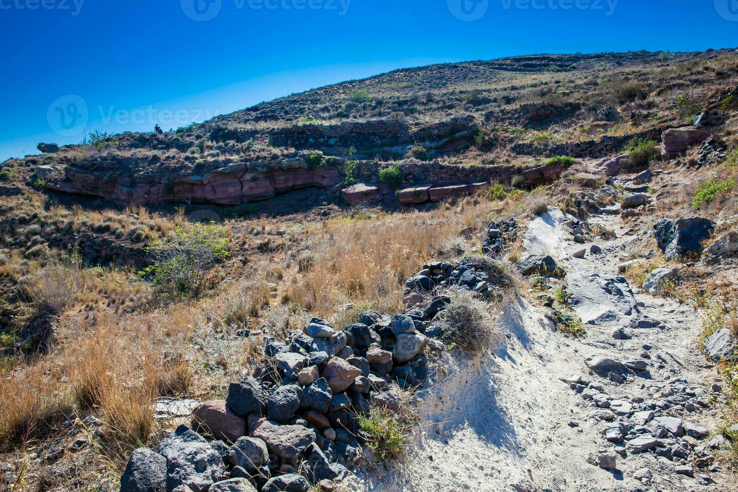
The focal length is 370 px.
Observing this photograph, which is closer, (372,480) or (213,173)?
(372,480)

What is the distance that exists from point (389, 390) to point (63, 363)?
350cm

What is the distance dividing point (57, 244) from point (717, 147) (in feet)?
70.4

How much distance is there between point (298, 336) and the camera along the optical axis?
324cm

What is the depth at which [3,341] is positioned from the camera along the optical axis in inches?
320

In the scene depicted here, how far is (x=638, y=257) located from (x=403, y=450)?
18.5 feet

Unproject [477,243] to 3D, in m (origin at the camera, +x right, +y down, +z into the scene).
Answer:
(1.97, -0.04, 6.70)

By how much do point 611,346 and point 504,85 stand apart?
36.0 m

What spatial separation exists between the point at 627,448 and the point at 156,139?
31023 mm

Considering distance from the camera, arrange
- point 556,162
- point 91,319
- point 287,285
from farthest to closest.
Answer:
1. point 556,162
2. point 91,319
3. point 287,285

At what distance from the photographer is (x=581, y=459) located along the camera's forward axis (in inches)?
110

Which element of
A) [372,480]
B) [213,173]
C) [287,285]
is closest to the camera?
[372,480]

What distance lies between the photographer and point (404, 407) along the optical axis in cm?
270

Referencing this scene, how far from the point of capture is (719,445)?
2.58 metres

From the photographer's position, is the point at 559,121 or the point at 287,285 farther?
the point at 559,121

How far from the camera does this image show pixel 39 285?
31.9 feet

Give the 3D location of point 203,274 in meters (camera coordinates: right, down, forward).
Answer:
(-4.41, 0.77, 9.80)

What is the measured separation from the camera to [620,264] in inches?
239

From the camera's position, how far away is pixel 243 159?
62.1ft

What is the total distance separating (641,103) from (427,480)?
21.6 m

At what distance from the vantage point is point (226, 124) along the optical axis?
31250 mm

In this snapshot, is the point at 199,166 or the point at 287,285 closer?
the point at 287,285

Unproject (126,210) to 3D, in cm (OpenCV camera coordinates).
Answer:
(-1082, -160, 1644)
